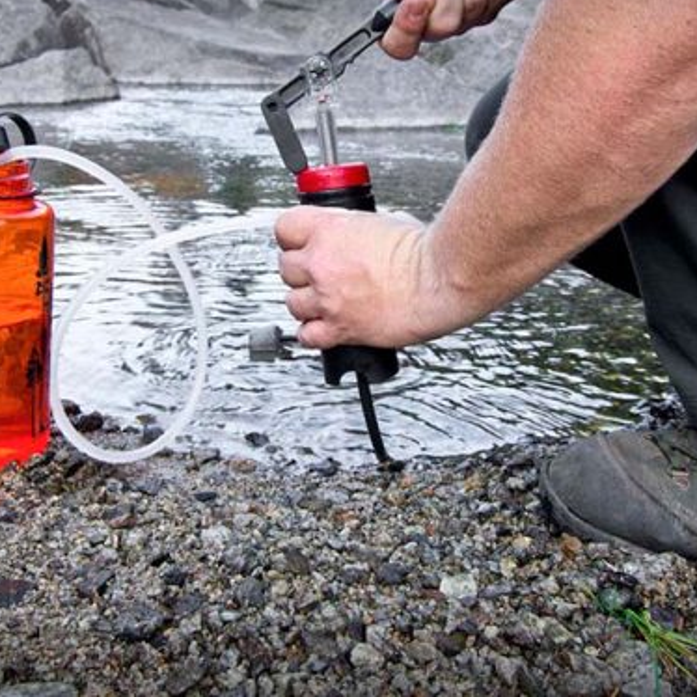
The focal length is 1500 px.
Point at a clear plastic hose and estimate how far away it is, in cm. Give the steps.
Pixel: (112, 269)
Endpoints: (120, 179), (146, 455)
Apparent size = √((146 - 120)² + (455 - 179)²) = 277 px
Real size ≈ 17.4 cm
Distance = focal length × real size / apparent size = 1500 × 17.4 / 277 = 94.2 cm
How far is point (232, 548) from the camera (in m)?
0.88
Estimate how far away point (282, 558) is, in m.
0.87
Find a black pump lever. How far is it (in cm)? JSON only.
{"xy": [300, 84], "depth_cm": 100.0}
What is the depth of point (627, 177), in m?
0.78
